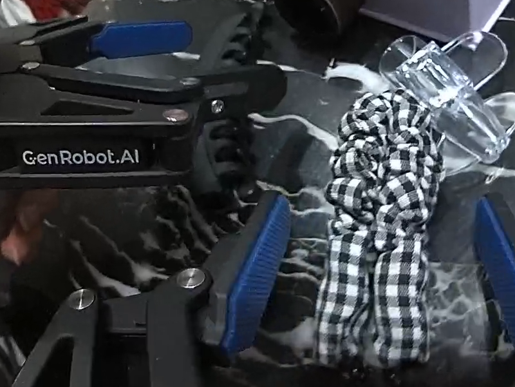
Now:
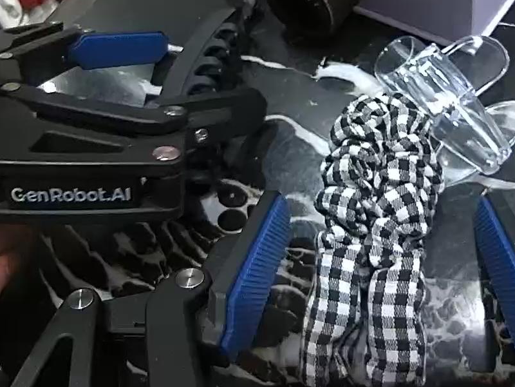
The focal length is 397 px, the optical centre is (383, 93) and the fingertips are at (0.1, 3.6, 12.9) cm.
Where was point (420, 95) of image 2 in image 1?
[422, 90]
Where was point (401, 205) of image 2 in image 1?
[402, 193]
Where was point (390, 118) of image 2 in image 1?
[392, 113]
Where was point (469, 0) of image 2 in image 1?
out of view
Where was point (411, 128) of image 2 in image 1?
[411, 122]
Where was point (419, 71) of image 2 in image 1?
[420, 67]
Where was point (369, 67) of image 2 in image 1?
[374, 66]
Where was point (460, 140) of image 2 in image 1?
[461, 131]
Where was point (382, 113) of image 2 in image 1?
[385, 109]
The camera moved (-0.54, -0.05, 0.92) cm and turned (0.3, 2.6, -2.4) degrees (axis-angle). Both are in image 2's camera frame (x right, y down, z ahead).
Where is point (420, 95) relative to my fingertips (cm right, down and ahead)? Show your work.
Same point in image 1: (422, 90)
Lens distortion: small
With the camera's turn undone = (422, 90) rotated by (-0.3, -2.6, 2.4) degrees = (404, 93)
Shift in x = 404 - 420 = -16 px
Pixels from centre = 404 - 383 = 21 px
Depth = (focal length * move right - pixels from centre * move ahead) / shift = (397 * (-0.54) - 21 * 0.92) / (-16) = (-214.38 - 19.32) / (-16) = -233.7 / (-16) = 14.6 cm
Right of the camera = (x - centre x) * depth / focal length = (420 - 383) * 14.6 / 397 = 1.4 cm
Down from the camera = (y - centre y) * depth / focal length = (95 - 93) * 14.6 / 397 = 0.1 cm
From the fingertips = (right, down, depth) - fingertips = (1.4, 0.1, 14.6) - (0.1, 3.6, 12.9) = (1.3, -3.5, 1.7) cm
Between the fingers? no
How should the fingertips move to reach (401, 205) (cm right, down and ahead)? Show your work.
Same point in image 1: (402, 193)
Lens distortion: small
With the camera's turn undone = (402, 193) rotated by (-0.3, -2.6, 2.4) degrees = (380, 195)
Shift in x = 380 - 401 = -21 px
Pixels from centre = 380 - 383 = -3 px
Depth = (focal length * move right - pixels from centre * move ahead) / shift = (397 * (-0.54) - (-3) * 0.92) / (-21) = (-214.38 - (-2.76)) / (-21) = -211.62 / (-21) = 10.1 cm
Right of the camera = (x - centre x) * depth / focal length = (401 - 383) * 10.1 / 397 = 0.5 cm
Down from the camera = (y - centre y) * depth / focal length = (205 - 93) * 10.1 / 397 = 2.8 cm
From the fingertips = (right, down, depth) - fingertips = (0.5, 2.8, 10.1) - (0.1, 3.6, 12.9) = (0.4, -0.8, -2.8) cm
Between the fingers? maybe
